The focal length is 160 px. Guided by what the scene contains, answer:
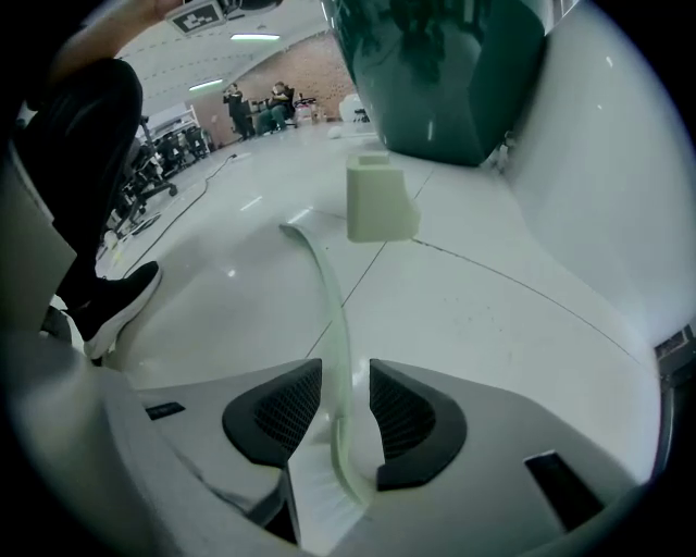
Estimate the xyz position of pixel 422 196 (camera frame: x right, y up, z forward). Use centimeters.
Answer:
(19.5, 20.5, 38.1)

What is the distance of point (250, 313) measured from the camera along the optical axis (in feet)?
0.701

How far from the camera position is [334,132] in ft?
3.399

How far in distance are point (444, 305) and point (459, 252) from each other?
0.381ft

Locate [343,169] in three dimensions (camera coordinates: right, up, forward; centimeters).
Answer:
(-1.4, 38.8, 54.1)

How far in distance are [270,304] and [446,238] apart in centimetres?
31.9

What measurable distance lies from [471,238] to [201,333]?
1.635ft

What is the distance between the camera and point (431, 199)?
36.9cm

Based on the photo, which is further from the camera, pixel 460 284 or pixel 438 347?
pixel 460 284

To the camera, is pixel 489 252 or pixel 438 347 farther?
pixel 489 252

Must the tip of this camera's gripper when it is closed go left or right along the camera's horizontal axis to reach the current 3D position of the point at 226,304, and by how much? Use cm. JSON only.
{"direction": "left", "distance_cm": 18.5}

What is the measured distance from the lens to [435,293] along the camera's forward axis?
8.24 inches

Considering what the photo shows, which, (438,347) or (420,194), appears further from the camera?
(420,194)

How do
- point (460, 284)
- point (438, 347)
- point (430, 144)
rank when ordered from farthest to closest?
point (430, 144) > point (460, 284) > point (438, 347)

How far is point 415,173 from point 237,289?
61.2 cm

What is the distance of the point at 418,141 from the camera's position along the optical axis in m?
0.551

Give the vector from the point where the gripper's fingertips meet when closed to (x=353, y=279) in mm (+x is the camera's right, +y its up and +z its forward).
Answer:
(17, 48, 128)

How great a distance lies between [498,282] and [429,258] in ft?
0.405

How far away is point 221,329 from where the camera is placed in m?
0.200

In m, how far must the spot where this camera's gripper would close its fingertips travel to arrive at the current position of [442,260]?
0.224

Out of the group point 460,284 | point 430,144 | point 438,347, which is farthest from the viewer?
point 430,144

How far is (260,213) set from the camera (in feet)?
1.280

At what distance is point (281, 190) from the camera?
46.9 cm

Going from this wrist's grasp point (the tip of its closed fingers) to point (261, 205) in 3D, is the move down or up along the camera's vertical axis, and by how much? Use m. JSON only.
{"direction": "up", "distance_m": 0.255}

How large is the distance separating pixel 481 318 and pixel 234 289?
0.373 m

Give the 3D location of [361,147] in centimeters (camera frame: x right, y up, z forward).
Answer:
(8.2, 72.0, 78.8)

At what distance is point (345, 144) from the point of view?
87.3 centimetres
